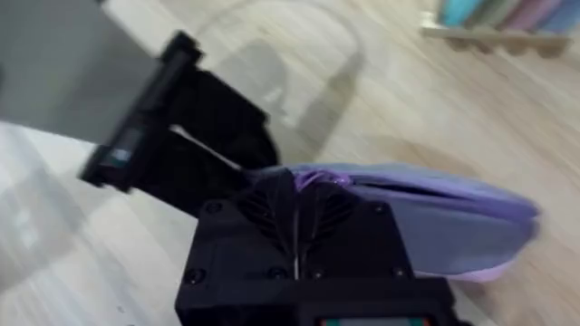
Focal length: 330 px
Q1. What is the distance between the camera and point [143, 276]?
[A] 1490 millimeters
[B] 3122 millimeters
[C] 339 millimeters
[D] 711 millimeters
A1. C

Q2. Tell me the distance from the viewpoint to point [234, 142].
[A] 229 millimeters
[B] 107 millimeters
A2. A

Q3. How far is point [139, 193] from where the picture was taken?
[A] 802 millimeters
[B] 534 millimeters
[C] 355 millimeters
[D] 237 millimeters
A3. C

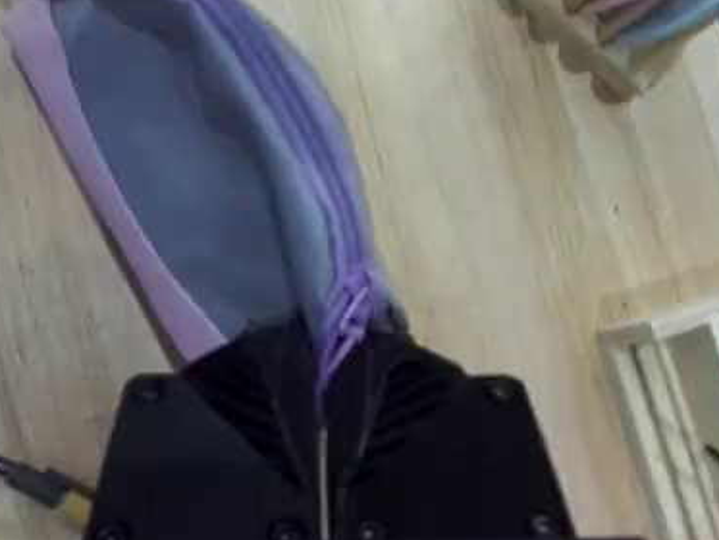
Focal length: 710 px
Q4. What is the distance between the camera and point [81, 251]?
[A] 1029 millimeters
[B] 562 millimeters
[C] 167 millimeters
[D] 307 millimeters
A4. D

Q5. Tell me the distance from the viewpoint to point [517, 247].
[A] 379 millimeters
[B] 253 millimeters
[C] 568 millimeters
[D] 169 millimeters
A5. A

Q6. How far is point [105, 226] from where the picture was taken?
[A] 312 millimeters
[B] 650 millimeters
A6. A

